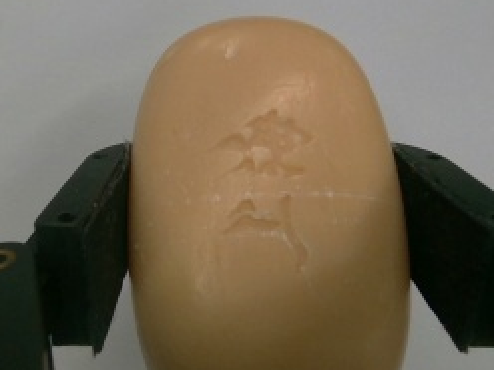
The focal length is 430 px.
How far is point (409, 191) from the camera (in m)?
0.09
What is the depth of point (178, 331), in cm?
7.2
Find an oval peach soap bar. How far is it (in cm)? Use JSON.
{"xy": [269, 255], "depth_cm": 7.2}
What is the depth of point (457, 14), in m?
0.21
